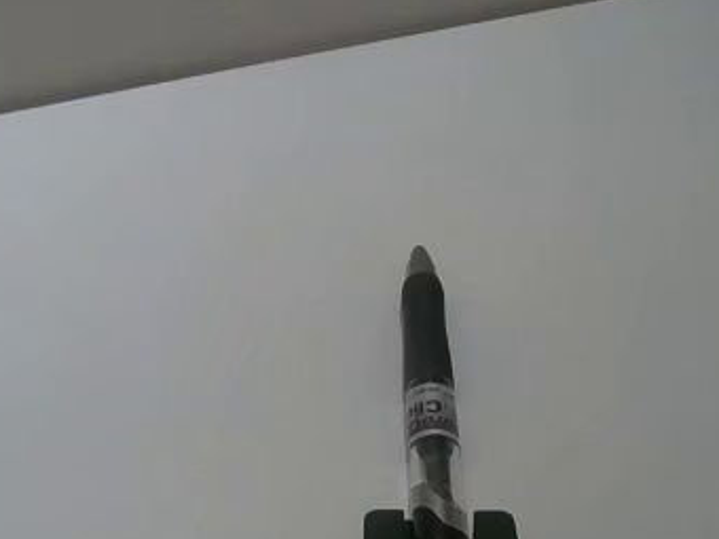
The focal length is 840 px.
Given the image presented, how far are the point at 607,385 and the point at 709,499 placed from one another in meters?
0.039

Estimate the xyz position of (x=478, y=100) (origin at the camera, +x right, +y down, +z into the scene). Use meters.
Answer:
(0.046, -0.063, 0.322)

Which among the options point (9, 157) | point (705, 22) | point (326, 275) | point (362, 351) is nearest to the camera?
point (362, 351)

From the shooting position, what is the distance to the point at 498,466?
0.190 meters

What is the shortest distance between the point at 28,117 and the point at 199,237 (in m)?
0.099

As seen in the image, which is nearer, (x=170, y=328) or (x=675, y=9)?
(x=170, y=328)

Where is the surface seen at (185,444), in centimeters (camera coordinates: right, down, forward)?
(-4.1, 4.2, 19.7)

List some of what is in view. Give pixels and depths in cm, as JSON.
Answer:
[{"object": "tabletop", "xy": [53, 385], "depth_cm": 21.2}]

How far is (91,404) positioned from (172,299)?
0.041 meters

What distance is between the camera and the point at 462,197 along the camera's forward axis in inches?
10.75

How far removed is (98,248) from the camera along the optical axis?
0.833 feet

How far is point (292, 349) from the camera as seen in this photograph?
221 mm

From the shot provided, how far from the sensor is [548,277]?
24.2cm

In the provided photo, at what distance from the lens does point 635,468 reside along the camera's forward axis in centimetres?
18.8

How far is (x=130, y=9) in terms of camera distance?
0.317 meters

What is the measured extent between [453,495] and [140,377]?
0.290ft

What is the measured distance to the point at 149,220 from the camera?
26.5 centimetres

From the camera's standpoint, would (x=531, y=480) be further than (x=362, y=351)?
No
